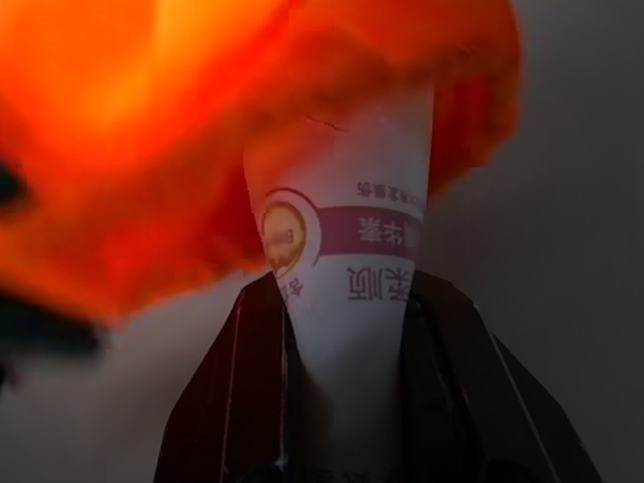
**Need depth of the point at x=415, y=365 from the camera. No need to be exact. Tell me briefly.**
The point at x=415, y=365 sits 66 mm from the camera.

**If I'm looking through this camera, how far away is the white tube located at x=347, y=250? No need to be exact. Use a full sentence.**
The distance between the lens and the white tube located at x=347, y=250 is 65 mm.

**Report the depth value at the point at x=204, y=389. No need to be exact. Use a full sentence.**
The distance from the camera to the point at x=204, y=389 is 63 mm.

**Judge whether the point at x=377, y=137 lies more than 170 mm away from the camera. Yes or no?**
no

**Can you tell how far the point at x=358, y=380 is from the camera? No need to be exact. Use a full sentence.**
The camera is separated from the point at x=358, y=380 by 65 mm.

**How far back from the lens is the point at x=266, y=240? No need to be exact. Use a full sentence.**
The distance between the lens and the point at x=266, y=240 is 71 mm.

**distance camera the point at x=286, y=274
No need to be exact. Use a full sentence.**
The distance from the camera to the point at x=286, y=274 is 68 mm.

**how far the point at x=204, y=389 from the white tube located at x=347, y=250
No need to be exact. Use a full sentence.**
Taking depth into account, the point at x=204, y=389 and the white tube located at x=347, y=250 are 23 mm apart.

